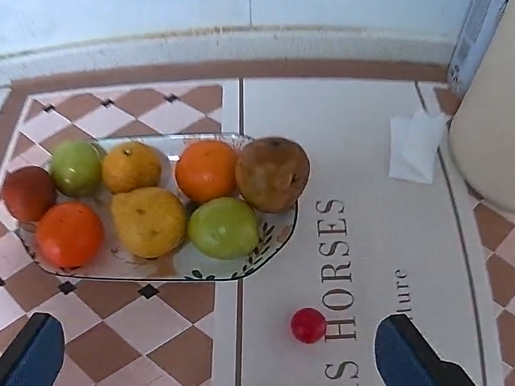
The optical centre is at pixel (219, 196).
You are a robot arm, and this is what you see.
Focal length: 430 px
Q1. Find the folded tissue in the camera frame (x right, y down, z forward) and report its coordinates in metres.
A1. (0.208, -0.058, 0.410)

